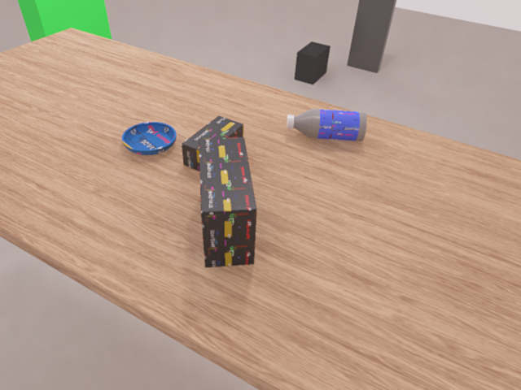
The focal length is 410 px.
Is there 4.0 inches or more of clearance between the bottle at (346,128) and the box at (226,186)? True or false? True.
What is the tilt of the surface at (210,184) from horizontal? ~0°.
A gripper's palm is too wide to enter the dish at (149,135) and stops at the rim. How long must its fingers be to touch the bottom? ~0.7 inches.
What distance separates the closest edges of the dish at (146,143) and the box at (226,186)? ~5.4 inches.
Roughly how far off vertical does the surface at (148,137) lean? ~90°.
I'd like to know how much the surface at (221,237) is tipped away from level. ~90°.
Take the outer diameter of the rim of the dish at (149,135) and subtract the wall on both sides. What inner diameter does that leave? ~4.0 inches.
